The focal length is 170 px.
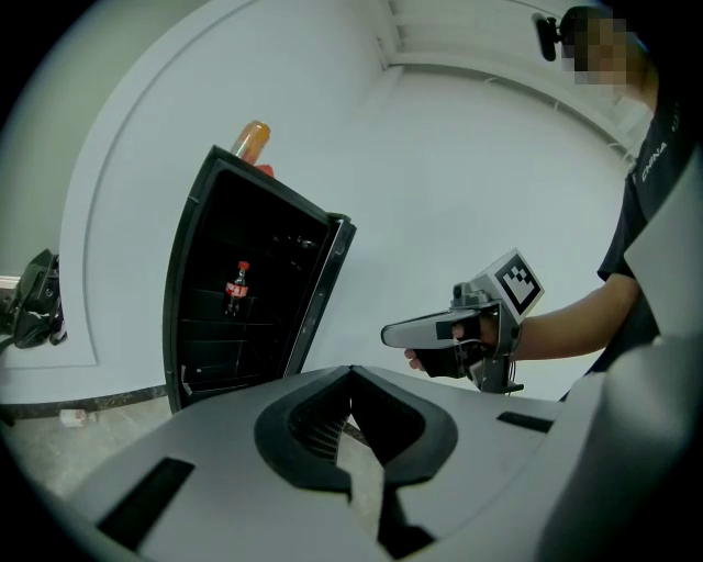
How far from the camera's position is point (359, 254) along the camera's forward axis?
81.9cm

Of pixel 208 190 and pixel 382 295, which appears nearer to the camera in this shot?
pixel 208 190

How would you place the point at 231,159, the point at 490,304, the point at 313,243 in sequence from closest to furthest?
the point at 490,304 → the point at 231,159 → the point at 313,243

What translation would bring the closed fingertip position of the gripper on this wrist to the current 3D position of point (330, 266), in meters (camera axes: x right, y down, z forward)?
(-0.078, -0.100, 0.398)

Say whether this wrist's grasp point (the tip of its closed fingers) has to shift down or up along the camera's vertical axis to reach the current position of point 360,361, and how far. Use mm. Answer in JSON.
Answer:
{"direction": "down", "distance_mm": 352}

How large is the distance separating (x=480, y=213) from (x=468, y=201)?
0.249 feet

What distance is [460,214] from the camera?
62.0 cm

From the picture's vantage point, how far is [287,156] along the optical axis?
69.2cm

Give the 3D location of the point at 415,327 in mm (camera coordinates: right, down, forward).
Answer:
(69, 51, 171)

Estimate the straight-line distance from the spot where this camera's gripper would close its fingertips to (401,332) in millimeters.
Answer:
81

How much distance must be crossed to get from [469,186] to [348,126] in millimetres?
873

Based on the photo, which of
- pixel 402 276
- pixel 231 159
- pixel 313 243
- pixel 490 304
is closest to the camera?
pixel 490 304

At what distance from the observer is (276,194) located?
1.135ft

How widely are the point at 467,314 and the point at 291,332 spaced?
50.0 centimetres

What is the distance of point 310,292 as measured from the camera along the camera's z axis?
502mm

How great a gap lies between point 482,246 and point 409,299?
387 mm

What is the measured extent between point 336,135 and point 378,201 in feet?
2.025

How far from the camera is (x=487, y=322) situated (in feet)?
0.490

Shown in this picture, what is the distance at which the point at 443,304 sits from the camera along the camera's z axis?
63.9 centimetres

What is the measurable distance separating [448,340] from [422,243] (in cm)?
61.4

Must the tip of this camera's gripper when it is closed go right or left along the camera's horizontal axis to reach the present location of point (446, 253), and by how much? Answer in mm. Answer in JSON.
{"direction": "right", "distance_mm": 389}

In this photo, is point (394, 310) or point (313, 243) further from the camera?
point (394, 310)

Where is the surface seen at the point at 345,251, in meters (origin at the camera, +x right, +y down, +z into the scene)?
(-0.024, -0.095, 0.531)

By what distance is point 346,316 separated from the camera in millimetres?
832

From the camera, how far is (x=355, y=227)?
528 millimetres

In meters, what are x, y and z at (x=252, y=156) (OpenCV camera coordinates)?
(-0.253, -0.315, 0.321)

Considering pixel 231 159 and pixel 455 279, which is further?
pixel 455 279
